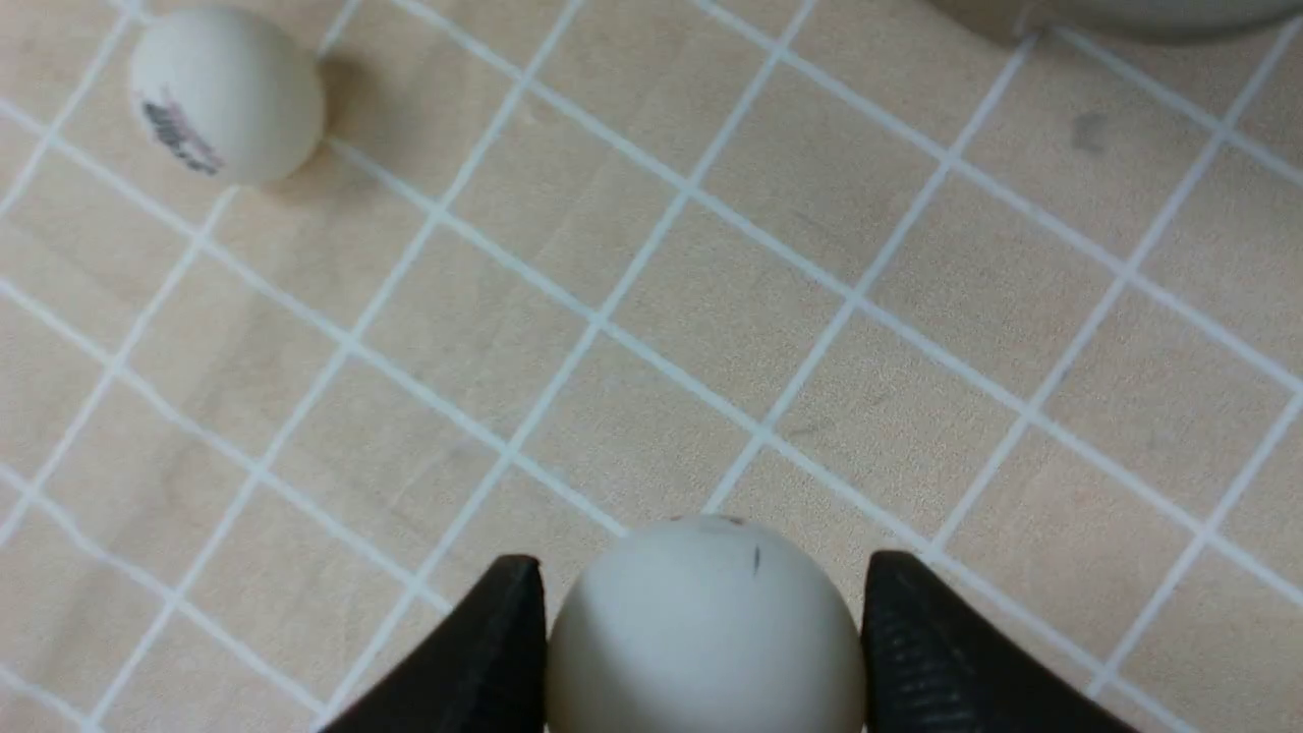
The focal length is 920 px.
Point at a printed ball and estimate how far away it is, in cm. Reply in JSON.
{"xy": [703, 644], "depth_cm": 9.7}
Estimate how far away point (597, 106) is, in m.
0.226
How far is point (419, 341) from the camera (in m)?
0.228
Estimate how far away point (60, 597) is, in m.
0.233
